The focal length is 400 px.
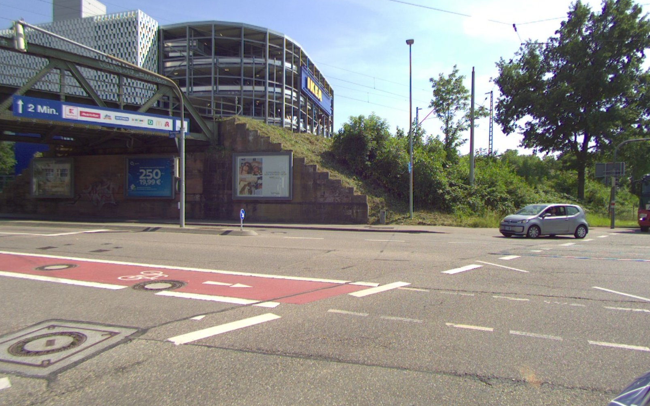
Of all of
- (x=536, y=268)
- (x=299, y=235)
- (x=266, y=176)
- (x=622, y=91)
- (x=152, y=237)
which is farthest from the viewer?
(x=622, y=91)

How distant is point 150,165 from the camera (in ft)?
86.3

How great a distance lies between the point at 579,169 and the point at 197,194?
124ft

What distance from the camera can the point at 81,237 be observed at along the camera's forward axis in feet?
44.5

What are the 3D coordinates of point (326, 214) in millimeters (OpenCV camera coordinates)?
(71, 657, 23862)

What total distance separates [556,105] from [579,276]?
124ft

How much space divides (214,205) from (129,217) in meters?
6.54

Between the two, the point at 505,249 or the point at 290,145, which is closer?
the point at 505,249

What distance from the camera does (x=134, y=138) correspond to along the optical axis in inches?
996

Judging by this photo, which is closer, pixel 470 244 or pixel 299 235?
pixel 470 244

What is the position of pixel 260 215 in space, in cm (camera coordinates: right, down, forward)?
(-401, 74, 2479)

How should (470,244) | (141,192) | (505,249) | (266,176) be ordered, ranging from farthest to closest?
(141,192) > (266,176) > (470,244) > (505,249)

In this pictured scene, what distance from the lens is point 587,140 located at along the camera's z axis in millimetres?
43569

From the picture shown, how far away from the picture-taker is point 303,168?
24232mm

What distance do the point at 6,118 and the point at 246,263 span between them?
1766 centimetres

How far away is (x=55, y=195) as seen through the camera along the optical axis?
2797 cm

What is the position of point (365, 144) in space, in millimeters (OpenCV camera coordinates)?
(2564, -3619, 26360)

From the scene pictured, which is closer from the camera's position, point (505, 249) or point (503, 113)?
point (505, 249)

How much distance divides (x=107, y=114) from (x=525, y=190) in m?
25.3

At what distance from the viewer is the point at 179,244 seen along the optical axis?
12.5m

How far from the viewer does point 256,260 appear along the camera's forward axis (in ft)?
31.4

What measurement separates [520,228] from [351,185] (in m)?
9.32

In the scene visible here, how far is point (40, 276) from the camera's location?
7219 millimetres
